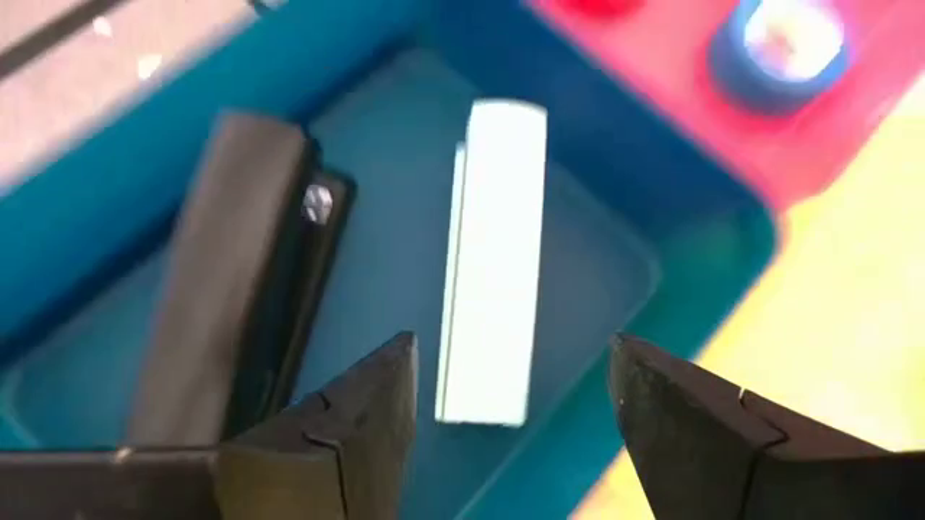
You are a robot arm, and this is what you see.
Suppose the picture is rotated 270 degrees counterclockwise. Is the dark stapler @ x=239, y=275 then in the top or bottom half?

top

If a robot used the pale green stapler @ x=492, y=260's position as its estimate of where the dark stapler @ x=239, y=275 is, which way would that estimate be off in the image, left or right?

right

